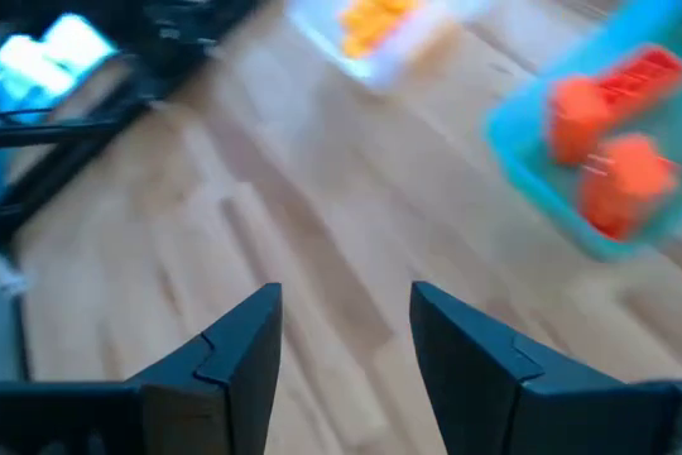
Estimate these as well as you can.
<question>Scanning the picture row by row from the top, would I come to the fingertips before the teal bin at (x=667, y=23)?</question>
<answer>no</answer>
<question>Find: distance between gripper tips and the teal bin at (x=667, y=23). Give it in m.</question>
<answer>0.357 m</answer>
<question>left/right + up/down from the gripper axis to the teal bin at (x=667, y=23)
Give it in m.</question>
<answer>right by 0.249 m, up by 0.092 m</answer>
